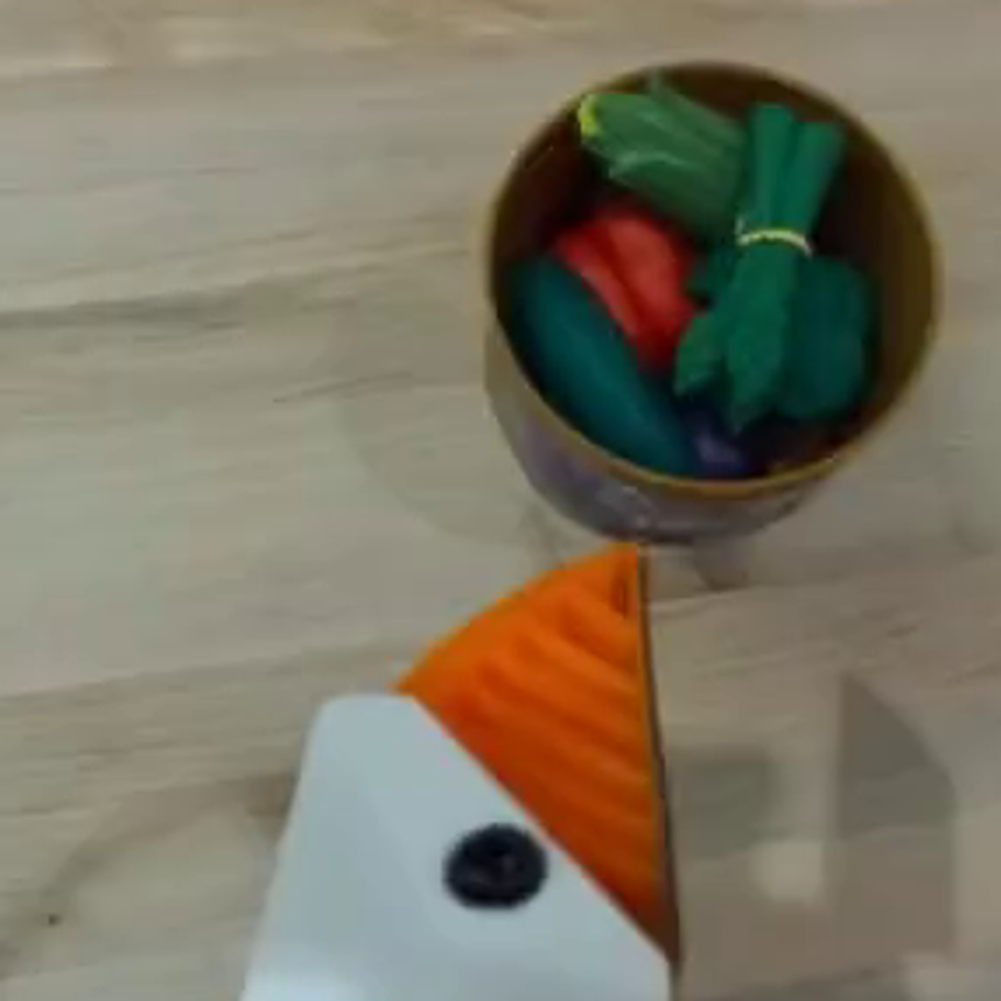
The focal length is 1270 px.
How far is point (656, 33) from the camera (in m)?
0.461
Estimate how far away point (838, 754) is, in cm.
47.3
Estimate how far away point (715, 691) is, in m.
0.465
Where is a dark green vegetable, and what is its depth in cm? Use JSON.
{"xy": [579, 358], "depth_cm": 38.7}
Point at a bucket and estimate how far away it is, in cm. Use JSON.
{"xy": [631, 502], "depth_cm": 39.3}
